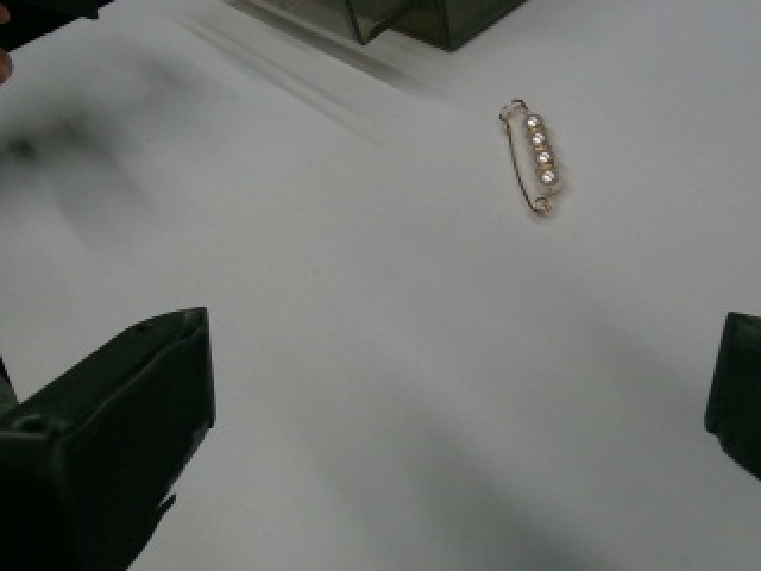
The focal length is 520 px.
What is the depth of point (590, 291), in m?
0.196
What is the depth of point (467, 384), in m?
0.186
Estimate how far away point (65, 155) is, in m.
0.337
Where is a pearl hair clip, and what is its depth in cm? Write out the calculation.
Position in the image: (517, 113)
Edges: (511, 163), (553, 151)
Size in pixels = √((553 - 511)² + (163 - 151)²) = 44 px
Real size ≈ 2.1 cm
Distance = focal length × real size / size in pixels = 520 × 2.1 / 44 = 24.8 cm
